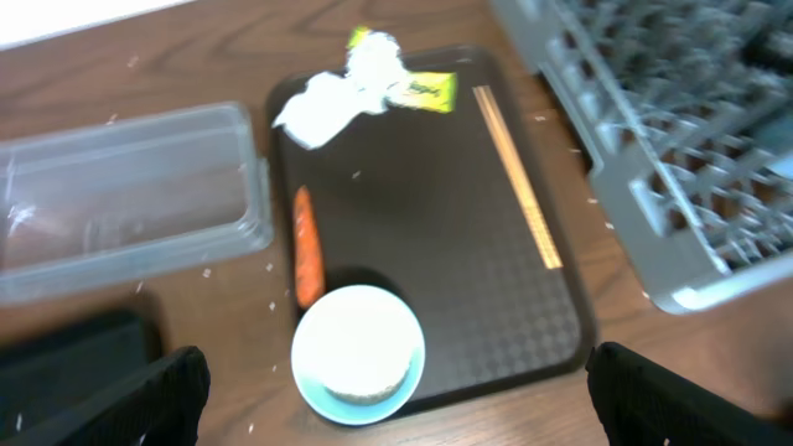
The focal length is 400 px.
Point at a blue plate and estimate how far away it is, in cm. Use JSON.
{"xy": [351, 414], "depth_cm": 36.4}
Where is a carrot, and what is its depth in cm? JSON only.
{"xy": [310, 268], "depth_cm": 40.4}
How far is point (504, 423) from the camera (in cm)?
38.8
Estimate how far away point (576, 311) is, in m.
0.417
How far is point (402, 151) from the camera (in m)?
0.475
